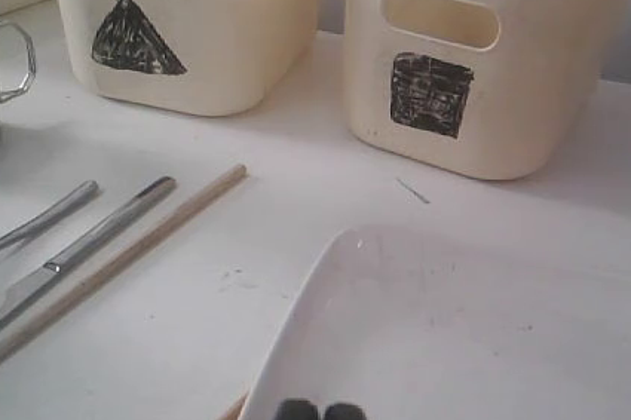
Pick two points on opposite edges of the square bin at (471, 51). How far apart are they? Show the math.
True span ≈ 17.6 cm
Edges: (343, 55), (605, 55)
Apparent span = 605 - 343 = 262 px
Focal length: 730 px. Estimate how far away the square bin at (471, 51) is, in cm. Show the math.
Distance = focal length * true span / apparent span = 730 * 17.6 / 262 = 49.0 cm
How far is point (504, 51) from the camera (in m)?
0.456
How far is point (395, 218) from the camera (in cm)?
47.9
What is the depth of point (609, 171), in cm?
54.0
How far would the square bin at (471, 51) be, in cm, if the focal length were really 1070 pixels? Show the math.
Distance = focal length * true span / apparent span = 1070 * 17.6 / 262 = 71.9 cm
